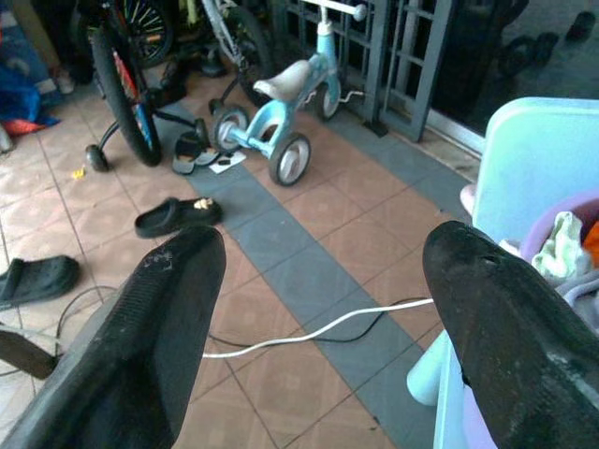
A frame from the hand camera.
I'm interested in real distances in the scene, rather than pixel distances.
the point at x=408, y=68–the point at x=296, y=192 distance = 0.54 meters.
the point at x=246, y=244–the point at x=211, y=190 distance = 0.26 meters.
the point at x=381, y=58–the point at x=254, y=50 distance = 0.45 meters.
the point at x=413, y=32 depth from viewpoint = 1.13 meters.
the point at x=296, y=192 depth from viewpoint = 1.19 meters.
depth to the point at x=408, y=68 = 1.22 meters.
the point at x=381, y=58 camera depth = 1.21 meters.
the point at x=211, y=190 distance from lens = 1.22 meters.
